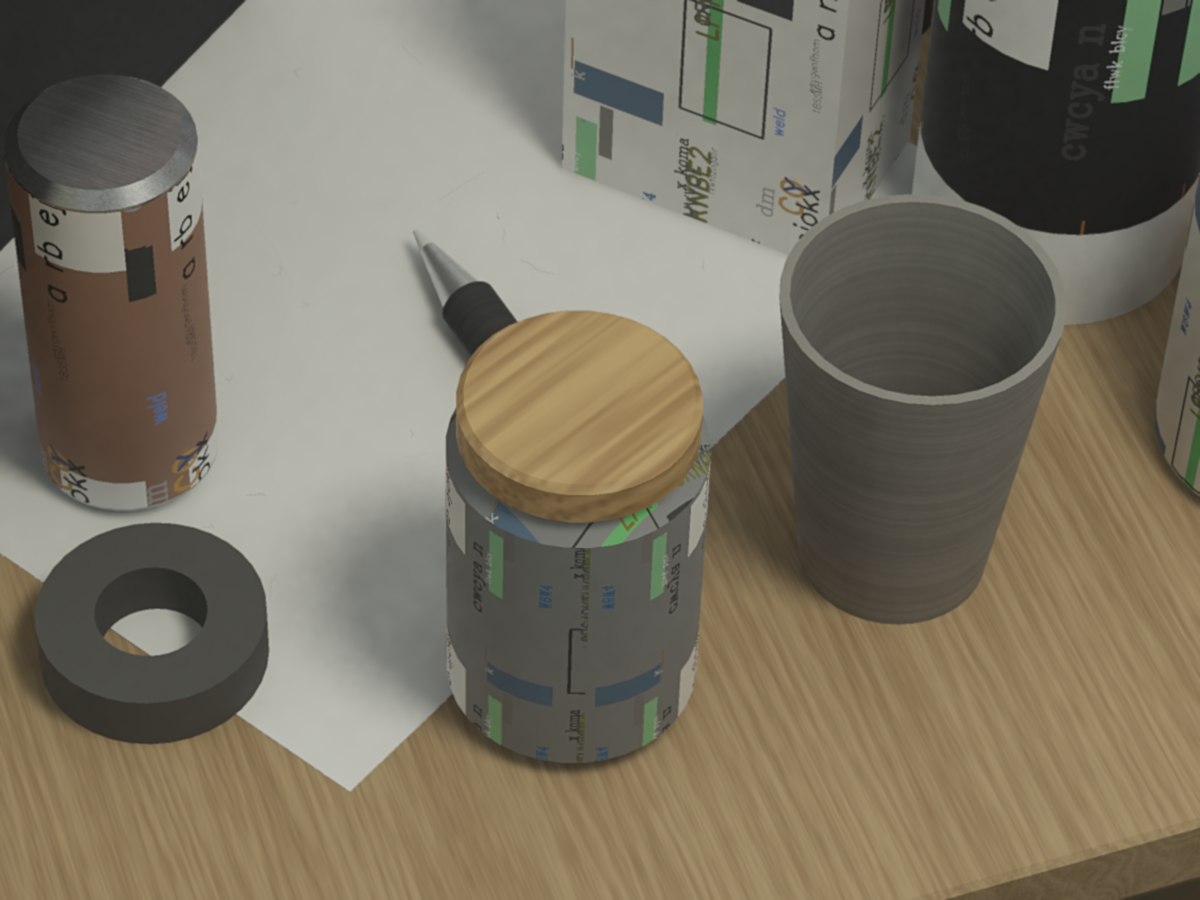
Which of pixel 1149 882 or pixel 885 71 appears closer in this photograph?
pixel 1149 882

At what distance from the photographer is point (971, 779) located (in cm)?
116.0

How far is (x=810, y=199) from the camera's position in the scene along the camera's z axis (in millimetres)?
1267

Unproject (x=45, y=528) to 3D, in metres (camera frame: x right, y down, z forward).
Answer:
(-0.163, 0.023, 1.211)

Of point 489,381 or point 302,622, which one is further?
point 302,622

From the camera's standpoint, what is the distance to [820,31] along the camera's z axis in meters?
1.215

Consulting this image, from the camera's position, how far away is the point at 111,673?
45.36 inches

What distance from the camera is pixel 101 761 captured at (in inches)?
45.53

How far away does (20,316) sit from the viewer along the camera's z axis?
49.83 inches

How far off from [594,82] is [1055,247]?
0.152m

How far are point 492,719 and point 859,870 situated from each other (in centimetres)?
11.0

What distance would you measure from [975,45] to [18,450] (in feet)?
1.011

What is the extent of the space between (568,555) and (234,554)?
13.8 centimetres

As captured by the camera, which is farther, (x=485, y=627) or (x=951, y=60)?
(x=951, y=60)

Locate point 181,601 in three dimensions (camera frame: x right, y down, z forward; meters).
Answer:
(-0.120, 0.044, 1.187)

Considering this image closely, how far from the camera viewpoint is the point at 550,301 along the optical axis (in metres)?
1.275

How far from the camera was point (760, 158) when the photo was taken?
1265 mm

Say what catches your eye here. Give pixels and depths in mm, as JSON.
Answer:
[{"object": "cup", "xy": [899, 457], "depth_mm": 1126}]
